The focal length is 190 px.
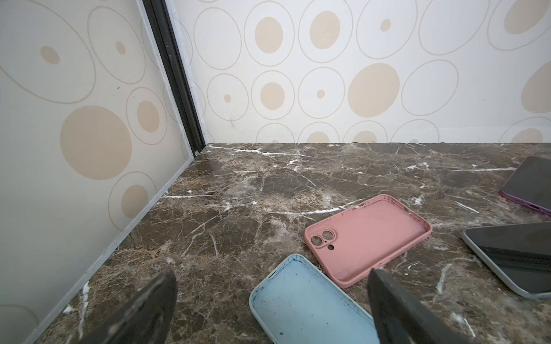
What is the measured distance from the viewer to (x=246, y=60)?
427 mm

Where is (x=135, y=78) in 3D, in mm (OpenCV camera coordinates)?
(-256, -163, 359)

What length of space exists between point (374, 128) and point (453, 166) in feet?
0.544

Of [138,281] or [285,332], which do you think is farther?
[138,281]

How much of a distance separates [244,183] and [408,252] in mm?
254

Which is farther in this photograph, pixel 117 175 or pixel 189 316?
pixel 117 175

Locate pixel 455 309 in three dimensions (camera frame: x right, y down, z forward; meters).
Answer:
(0.167, 0.118, 0.177)

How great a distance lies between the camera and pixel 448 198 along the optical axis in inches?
11.22

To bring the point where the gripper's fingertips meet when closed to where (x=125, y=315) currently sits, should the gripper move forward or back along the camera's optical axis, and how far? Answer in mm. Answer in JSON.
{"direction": "back", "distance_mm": 28}

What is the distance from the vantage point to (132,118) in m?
0.352

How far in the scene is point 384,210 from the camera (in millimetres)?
273

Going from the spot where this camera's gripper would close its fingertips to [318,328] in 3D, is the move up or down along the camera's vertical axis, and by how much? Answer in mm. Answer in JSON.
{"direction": "down", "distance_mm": 79}

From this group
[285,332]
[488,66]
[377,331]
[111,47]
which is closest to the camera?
[377,331]

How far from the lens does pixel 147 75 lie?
0.388 meters

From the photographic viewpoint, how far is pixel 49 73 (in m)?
0.237

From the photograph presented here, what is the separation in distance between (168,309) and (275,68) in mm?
439

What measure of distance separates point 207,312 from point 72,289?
212 mm

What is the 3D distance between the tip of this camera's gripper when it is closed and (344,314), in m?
0.129

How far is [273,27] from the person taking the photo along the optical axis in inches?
15.36

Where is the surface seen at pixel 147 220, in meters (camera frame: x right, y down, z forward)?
(-0.192, 0.069, 0.295)

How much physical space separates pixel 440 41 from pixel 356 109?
6.99 inches

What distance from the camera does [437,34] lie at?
0.362 metres

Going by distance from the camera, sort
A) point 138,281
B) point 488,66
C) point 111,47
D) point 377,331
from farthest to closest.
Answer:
point 488,66
point 111,47
point 138,281
point 377,331

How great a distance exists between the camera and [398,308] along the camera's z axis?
0.238 feet

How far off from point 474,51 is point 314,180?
1.263 ft

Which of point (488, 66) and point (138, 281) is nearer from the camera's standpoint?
point (138, 281)

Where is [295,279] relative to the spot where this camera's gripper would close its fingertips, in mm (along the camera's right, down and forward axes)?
(25, 57, 113)
